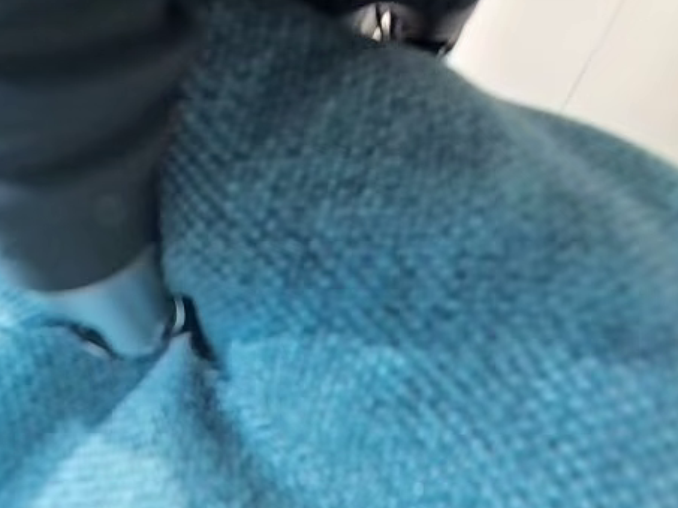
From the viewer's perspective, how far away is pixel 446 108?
0.068m

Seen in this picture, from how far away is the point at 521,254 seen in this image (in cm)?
6.5

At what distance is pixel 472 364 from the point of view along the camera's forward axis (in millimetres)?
64

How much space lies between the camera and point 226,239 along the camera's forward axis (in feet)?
0.215

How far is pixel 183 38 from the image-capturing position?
0.057 metres

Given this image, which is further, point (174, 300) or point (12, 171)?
point (174, 300)

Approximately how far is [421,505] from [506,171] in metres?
0.045

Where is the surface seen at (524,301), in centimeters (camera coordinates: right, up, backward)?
(2.4, -0.6, -6.5)

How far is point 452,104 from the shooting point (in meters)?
0.068

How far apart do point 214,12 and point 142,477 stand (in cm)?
6.8

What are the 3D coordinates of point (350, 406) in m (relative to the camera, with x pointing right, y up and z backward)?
(0.001, -0.021, -0.066)

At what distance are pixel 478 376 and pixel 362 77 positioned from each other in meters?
0.044

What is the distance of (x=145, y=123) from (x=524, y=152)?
52 mm

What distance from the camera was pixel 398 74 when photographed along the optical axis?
6.9cm

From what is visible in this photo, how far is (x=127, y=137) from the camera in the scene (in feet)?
0.190

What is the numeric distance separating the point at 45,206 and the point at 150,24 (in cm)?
2.8

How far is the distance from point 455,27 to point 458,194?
37 mm

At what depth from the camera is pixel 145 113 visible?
0.191ft

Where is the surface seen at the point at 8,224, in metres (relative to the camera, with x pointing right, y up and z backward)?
(-0.045, 0.004, -0.059)
